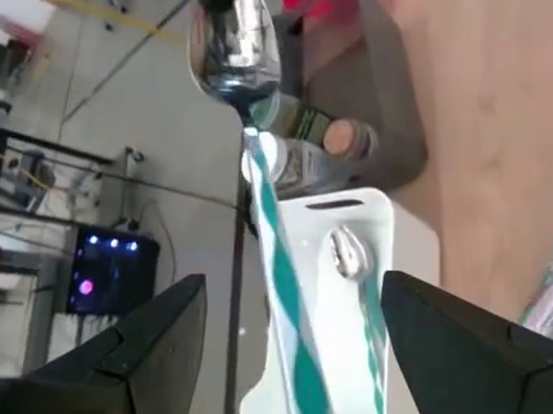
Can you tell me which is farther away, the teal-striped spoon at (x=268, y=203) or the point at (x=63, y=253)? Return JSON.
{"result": "point at (x=63, y=253)"}
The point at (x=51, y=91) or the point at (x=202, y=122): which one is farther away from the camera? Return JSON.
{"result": "point at (x=51, y=91)"}
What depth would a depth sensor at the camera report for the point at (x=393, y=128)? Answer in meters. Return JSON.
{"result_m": 0.31}
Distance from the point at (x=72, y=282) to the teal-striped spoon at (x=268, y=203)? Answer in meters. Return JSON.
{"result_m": 2.32}
